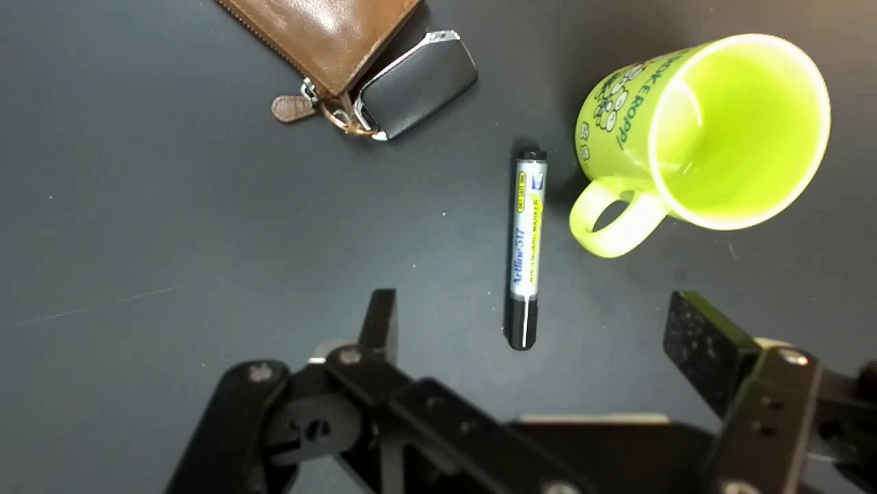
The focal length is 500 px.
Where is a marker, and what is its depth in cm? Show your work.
Position in the image: (531, 169)
Edge pixels: (519, 350), (532, 151)
Span in pixels = sqrt((532 - 519)**2 + (350 - 151)**2) = 199 px
Real span ~ 12.7 cm
Depth = focal length * real span / span in pixels = 500 * 12.7 / 199 = 31.9 cm
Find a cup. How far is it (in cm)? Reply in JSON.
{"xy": [704, 124], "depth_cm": 31.0}
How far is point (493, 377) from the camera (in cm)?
34.8
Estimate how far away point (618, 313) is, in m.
0.348
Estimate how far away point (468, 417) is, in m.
0.088
